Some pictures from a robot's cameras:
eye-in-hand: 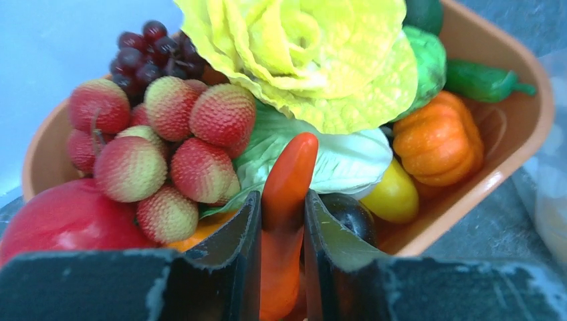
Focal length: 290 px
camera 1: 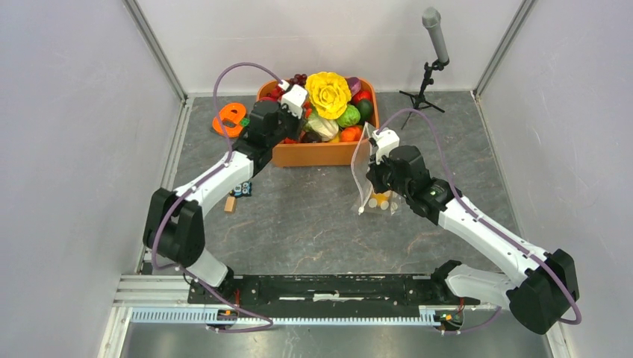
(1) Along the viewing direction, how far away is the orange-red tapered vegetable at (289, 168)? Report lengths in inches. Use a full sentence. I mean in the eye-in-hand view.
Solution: The orange-red tapered vegetable at (289, 168) lies at roughly 5.0 inches from the camera.
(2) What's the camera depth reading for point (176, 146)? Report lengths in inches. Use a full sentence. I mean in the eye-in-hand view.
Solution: The range from the camera to point (176, 146) is 7.5 inches.
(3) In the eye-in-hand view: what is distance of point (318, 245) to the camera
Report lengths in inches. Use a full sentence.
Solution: The z-distance from the camera to point (318, 245) is 3.4 inches.
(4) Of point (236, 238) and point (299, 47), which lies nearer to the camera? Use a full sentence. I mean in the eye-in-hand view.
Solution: The nearer to the camera, of point (236, 238) and point (299, 47), is point (236, 238).
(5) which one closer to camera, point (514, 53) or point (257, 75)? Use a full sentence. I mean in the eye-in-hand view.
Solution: For point (514, 53) versus point (257, 75), closer to the camera is point (257, 75).
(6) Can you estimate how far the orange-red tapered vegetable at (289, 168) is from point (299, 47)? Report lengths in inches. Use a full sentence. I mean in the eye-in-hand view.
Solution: Taking depth into account, point (299, 47) and the orange-red tapered vegetable at (289, 168) are 3.2 inches apart.
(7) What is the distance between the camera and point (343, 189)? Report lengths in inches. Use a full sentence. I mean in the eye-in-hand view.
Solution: Point (343, 189) sits 8.6 inches from the camera.
